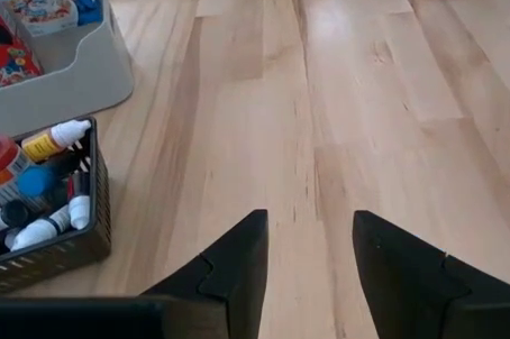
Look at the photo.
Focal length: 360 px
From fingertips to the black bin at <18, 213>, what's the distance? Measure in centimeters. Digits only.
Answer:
23.0
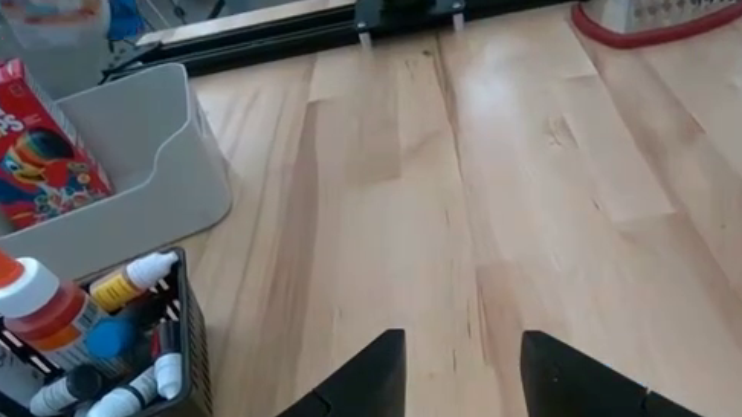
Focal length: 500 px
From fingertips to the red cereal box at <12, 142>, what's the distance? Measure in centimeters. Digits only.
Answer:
41.3
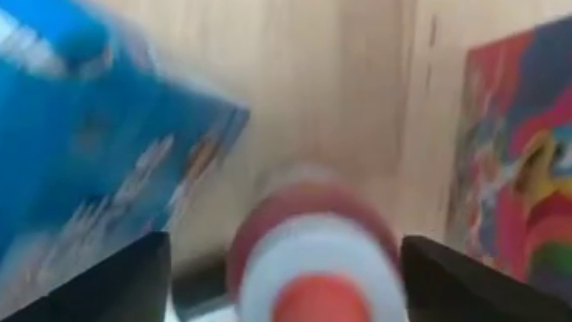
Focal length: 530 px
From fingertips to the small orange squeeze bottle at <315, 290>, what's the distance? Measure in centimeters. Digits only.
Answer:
2.9
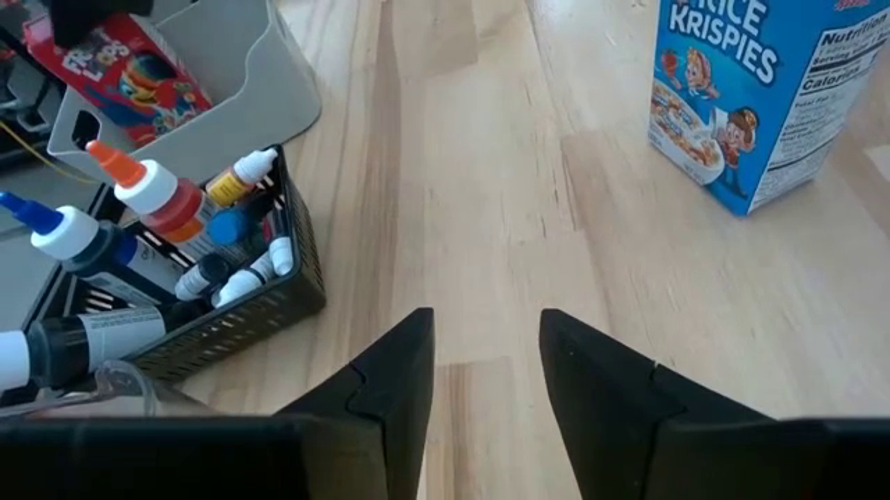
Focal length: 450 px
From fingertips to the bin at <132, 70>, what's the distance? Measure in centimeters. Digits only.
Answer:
40.5
